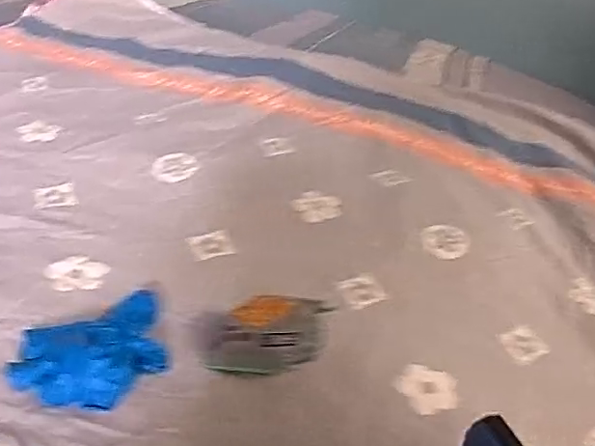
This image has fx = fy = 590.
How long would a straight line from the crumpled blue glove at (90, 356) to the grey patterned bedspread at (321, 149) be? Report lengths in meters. 0.423
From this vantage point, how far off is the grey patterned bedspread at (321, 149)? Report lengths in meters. 0.674
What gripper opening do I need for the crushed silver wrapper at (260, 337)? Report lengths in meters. 0.052
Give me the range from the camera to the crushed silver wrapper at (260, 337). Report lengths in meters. 0.385
